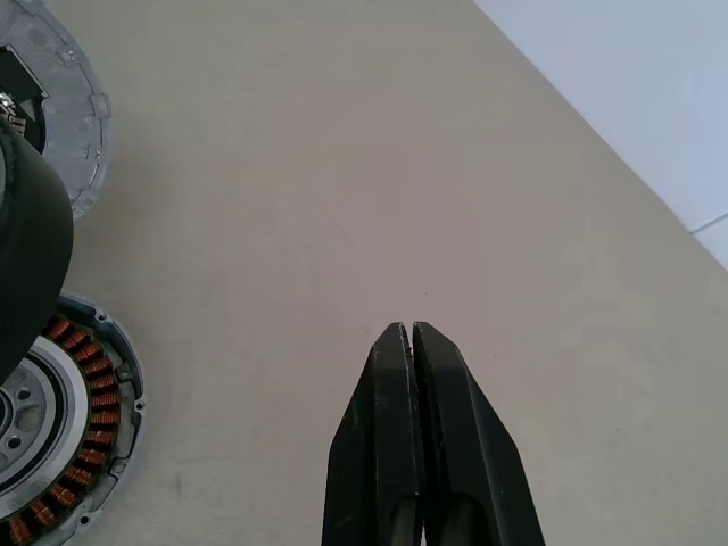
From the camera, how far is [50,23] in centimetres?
14.7

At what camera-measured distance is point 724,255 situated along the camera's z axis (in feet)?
1.335

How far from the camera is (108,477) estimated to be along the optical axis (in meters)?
0.158

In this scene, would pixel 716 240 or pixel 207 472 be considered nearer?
pixel 207 472

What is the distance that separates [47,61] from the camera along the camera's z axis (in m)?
0.148

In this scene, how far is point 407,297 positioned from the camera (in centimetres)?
25.7

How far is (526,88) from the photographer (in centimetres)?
43.7

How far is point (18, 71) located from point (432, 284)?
0.213 m

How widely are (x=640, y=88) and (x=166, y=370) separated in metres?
0.437

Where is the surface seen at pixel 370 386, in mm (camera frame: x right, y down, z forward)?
(2, 19, 76)

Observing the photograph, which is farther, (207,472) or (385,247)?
(385,247)

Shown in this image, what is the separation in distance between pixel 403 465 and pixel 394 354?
24mm

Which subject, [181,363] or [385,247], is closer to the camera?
[181,363]

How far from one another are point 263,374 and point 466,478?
0.148 m

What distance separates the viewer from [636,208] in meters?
0.423

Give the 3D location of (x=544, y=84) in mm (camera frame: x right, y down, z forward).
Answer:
(188, -190, 449)

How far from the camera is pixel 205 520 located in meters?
0.161
